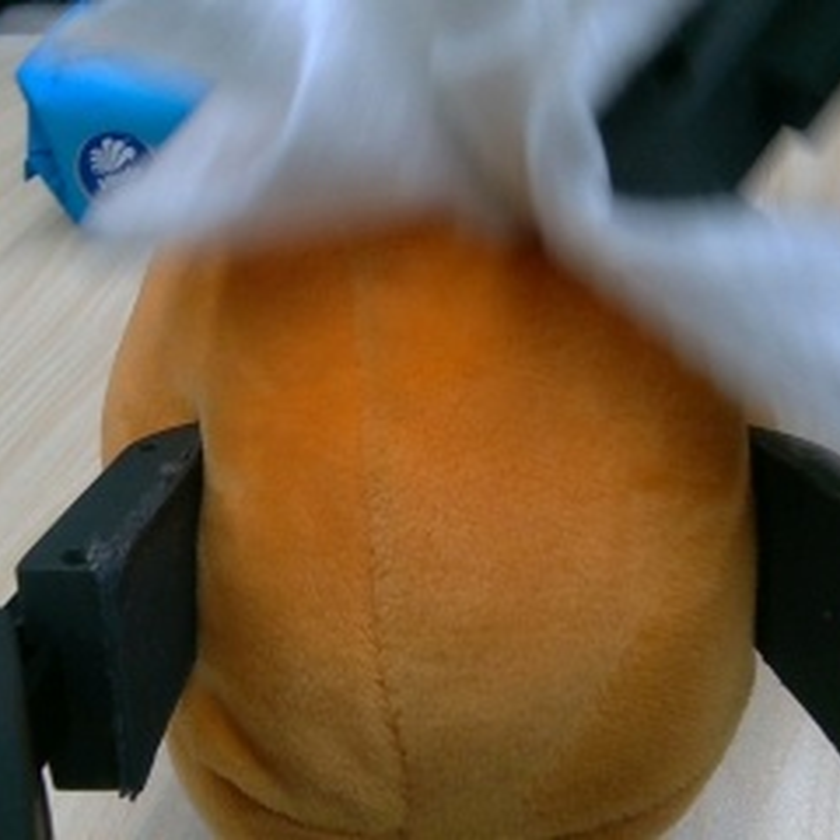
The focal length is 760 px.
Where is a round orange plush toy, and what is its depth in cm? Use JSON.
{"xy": [470, 677], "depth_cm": 7.1}
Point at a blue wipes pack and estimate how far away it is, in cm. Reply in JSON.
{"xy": [106, 106], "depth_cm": 27.8}
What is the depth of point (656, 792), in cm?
7.8
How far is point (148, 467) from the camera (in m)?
0.079
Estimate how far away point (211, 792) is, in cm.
8.9
